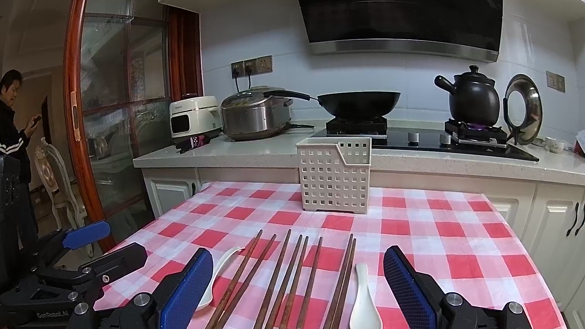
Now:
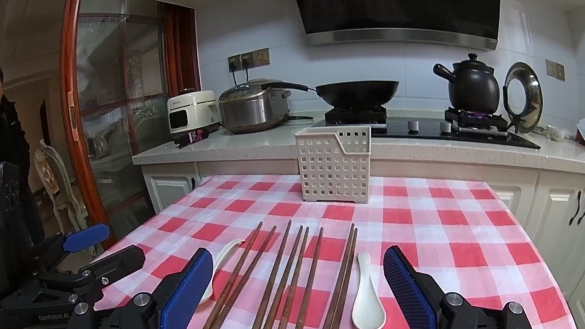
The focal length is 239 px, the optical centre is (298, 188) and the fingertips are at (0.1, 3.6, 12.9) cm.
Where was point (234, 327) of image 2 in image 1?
out of view
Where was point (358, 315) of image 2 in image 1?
[355, 324]
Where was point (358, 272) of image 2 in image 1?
[356, 282]
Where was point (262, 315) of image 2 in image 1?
[261, 322]
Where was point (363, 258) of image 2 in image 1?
[361, 268]
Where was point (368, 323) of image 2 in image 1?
out of view
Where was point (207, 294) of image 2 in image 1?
[206, 299]
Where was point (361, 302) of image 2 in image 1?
[358, 312]
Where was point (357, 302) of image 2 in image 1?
[354, 311]
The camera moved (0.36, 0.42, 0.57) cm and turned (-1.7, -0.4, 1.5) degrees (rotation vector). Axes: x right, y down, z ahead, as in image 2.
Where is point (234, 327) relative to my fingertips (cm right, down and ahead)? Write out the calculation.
Match in image 1: out of view, so can't triangulate
Depth ≈ 22.8 cm
Right of the camera ≈ -7.1 cm
Down from the camera ≈ 15.6 cm
From the fingertips = (right, down, depth) − fingertips = (-7.1, 15.6, 22.8) − (0.1, 3.6, 12.9) = (-7.2, 12.0, 9.9) cm
Between the fingers? no
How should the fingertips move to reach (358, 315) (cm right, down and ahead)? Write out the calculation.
Match in image 1: (355, 324)
Lens distortion: too large to triangulate
Depth ≈ 21.8 cm
Right of the camera ≈ 6.3 cm
Down from the camera ≈ 13.2 cm
From the fingertips = (right, down, depth) − fingertips = (6.3, 13.2, 21.8) − (0.1, 3.6, 12.9) = (6.2, 9.6, 8.9) cm
Between the fingers? no
